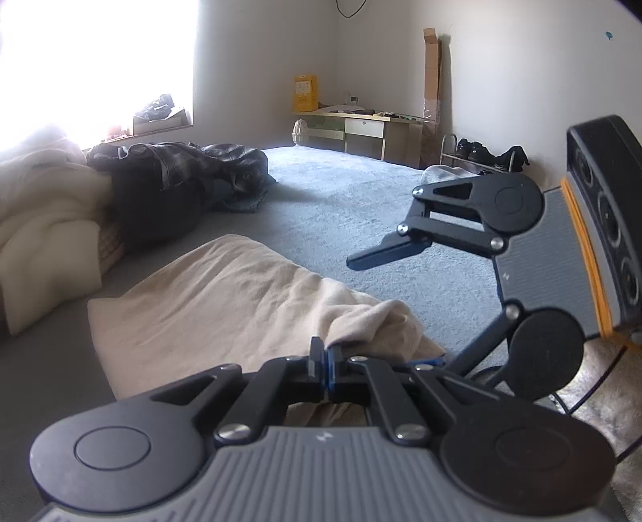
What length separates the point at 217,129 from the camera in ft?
5.11

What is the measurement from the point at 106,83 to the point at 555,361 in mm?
2232

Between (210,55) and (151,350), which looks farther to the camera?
(210,55)

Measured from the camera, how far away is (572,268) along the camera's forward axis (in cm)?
12.1

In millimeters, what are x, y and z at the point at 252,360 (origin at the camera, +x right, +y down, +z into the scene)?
(-44, 53, 184)

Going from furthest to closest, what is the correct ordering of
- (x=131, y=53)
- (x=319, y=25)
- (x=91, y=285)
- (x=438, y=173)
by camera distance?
1. (x=319, y=25)
2. (x=131, y=53)
3. (x=438, y=173)
4. (x=91, y=285)

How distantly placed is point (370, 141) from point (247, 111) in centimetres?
77.8

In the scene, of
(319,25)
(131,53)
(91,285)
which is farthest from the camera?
(319,25)

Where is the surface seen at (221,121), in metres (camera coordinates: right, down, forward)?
(-0.599, -0.923, 1.548)

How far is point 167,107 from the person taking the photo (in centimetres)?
145.8

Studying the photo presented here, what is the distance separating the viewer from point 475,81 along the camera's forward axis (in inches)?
52.11

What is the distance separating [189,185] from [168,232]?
0.09 metres

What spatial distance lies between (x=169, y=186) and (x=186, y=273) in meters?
0.18

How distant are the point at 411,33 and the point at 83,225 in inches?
81.55

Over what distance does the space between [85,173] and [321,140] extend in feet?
5.41

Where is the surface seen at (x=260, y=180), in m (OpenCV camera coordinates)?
(-0.125, -0.194, 0.578)

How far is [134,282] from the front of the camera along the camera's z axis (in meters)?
0.31

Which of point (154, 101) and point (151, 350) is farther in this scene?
point (154, 101)

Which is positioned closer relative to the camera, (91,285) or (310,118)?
(91,285)

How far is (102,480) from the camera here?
0.04m

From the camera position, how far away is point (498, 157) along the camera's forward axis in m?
1.36

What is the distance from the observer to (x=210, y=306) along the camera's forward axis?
23.4 cm

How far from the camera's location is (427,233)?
0.19 metres
